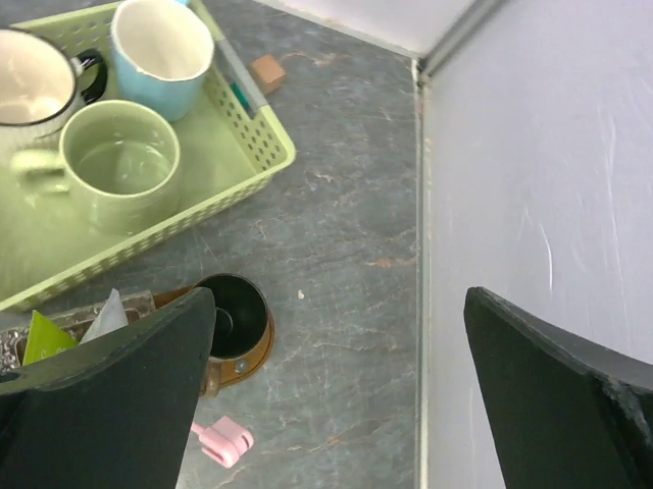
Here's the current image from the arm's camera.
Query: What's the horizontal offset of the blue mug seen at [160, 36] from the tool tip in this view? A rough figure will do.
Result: Left: 0.16 metres.
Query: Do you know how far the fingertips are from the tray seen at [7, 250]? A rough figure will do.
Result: Approx. 0.38 metres.
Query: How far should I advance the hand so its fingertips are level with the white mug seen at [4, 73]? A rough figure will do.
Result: Approx. 0.25 metres.
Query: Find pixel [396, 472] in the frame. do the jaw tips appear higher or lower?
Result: Higher.
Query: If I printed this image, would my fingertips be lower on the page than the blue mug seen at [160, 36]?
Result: Yes.
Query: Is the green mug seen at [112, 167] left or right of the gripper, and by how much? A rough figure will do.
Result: Left: 0.23 metres.
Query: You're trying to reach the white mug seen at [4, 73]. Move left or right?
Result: Left.
